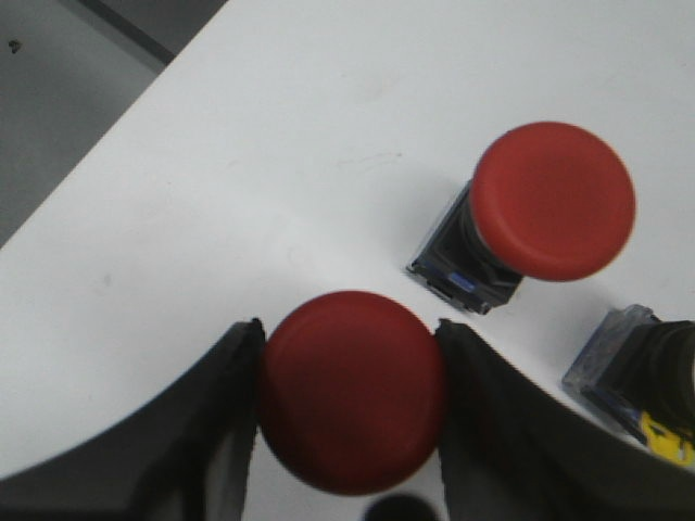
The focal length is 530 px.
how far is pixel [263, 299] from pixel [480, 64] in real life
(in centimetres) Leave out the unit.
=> 12.4
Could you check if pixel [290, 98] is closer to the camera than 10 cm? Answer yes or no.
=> no
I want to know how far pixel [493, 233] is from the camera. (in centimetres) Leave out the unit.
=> 12.1
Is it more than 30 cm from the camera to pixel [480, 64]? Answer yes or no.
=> no
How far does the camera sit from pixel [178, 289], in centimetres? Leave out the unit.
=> 18.4
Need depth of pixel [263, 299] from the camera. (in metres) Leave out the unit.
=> 0.186
